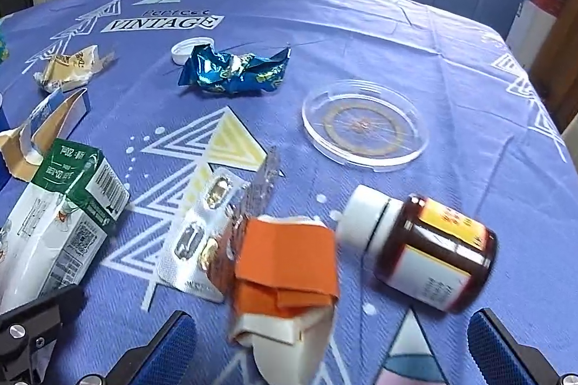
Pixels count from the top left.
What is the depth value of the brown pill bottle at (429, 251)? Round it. approximately 13 centimeters
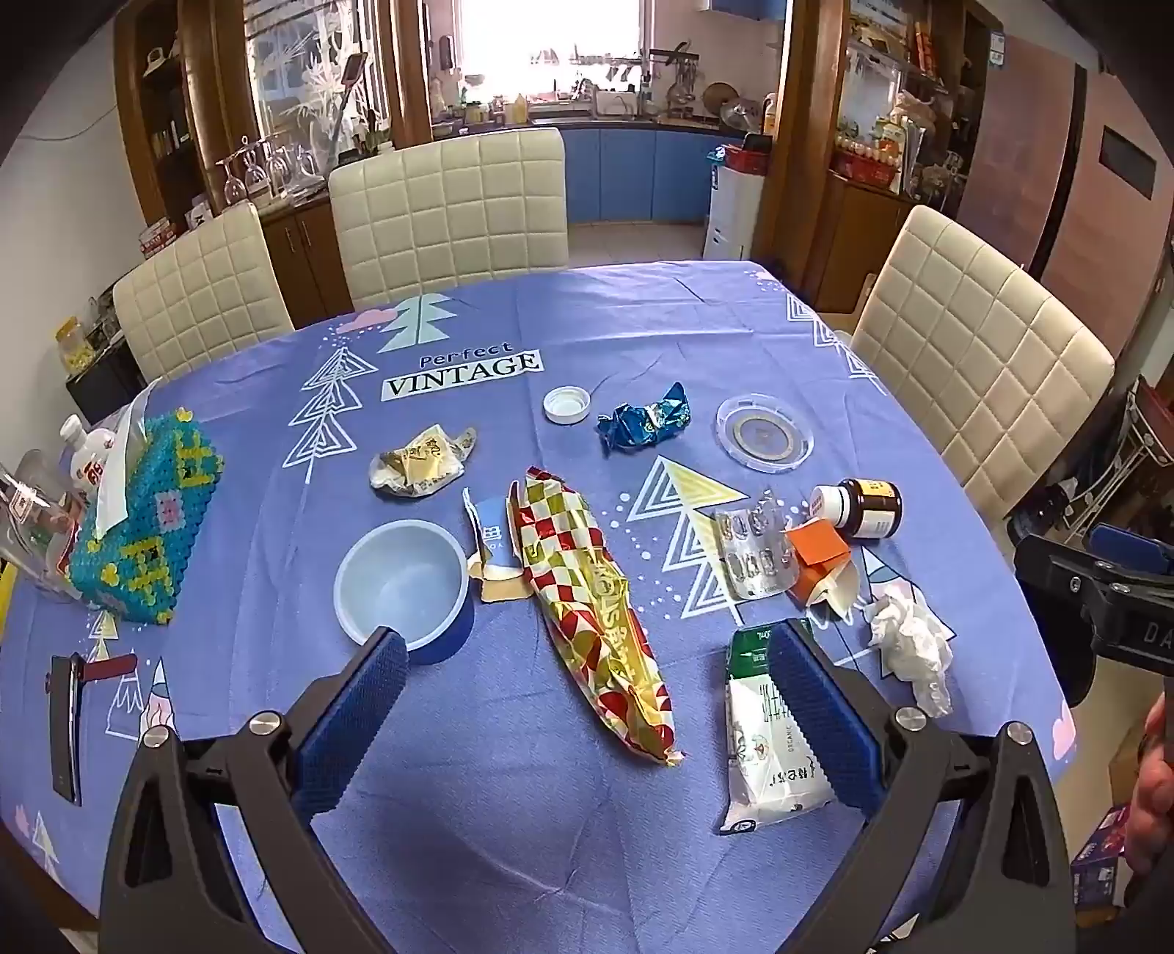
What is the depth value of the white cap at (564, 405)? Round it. approximately 39 centimeters
